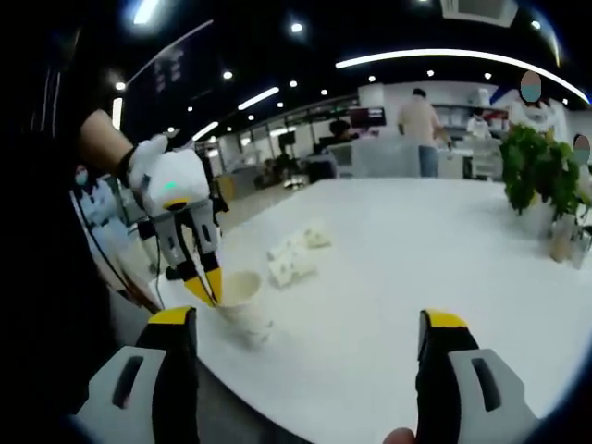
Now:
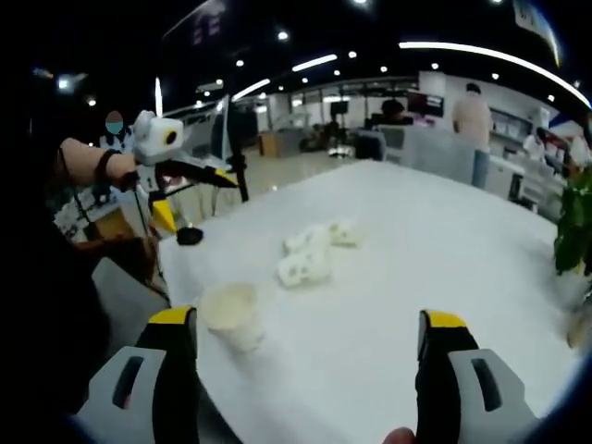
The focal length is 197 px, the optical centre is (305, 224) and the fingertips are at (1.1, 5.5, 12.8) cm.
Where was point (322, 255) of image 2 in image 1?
[305, 253]
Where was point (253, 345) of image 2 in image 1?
[262, 329]
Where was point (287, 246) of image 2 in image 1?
[271, 254]
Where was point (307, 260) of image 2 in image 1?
[293, 257]
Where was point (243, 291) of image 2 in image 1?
[249, 278]
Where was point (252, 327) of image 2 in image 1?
[259, 313]
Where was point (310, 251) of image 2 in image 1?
[293, 250]
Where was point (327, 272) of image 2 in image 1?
[312, 266]
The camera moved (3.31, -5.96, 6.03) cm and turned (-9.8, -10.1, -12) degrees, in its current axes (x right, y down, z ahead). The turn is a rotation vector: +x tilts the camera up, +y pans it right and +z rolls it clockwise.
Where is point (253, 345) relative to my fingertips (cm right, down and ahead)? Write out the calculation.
Same point in image 1: (262, 329)
Lens distortion: too large to triangulate
Estimated depth ≈ 21.1 cm
Right of the camera ≈ -6.7 cm
Down from the camera ≈ 15.5 cm
From the fingertips = (right, down, depth) − fingertips = (-6.7, 15.5, 21.1) − (1.1, 5.5, 12.8) = (-7.8, 10.0, 8.3) cm
Would the fingertips close on that exact spot? no
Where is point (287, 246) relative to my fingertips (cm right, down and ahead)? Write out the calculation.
Same point in image 1: (271, 254)
Lens distortion: small
Without the rotation = (271, 254) rotated by (9.8, 10.1, 12) degrees = (304, 216)
Parallax in y = 216 − 246 = -30 px
Pixels from centre = 216 − 224 = -8 px
Depth = (focal length × move down − pixels from centre × move ahead) / parallax = (197 × (-5.96) − (-8) × 6.03) / (-30) = (-1174.12 − (-48.24)) / (-30) = -1125.88 / (-30) = 37.5 cm
Right of the camera ≈ -3.6 cm
Down from the camera ≈ 4.2 cm
From the fingertips = (right, down, depth) − fingertips = (-3.6, 4.2, 37.5) − (1.1, 5.5, 12.8) = (-4.7, -1.3, 24.7) cm
Would the fingertips close on that exact spot? no
